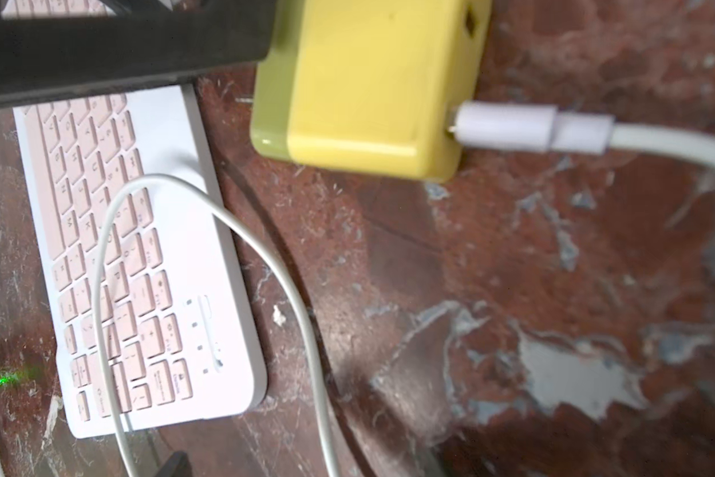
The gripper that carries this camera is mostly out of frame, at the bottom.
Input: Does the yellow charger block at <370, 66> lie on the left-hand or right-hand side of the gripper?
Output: Right.
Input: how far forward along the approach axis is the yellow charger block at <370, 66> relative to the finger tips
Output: 2.0 cm.
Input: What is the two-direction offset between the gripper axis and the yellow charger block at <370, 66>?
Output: 1.3 cm to the right, 8.3 cm up.
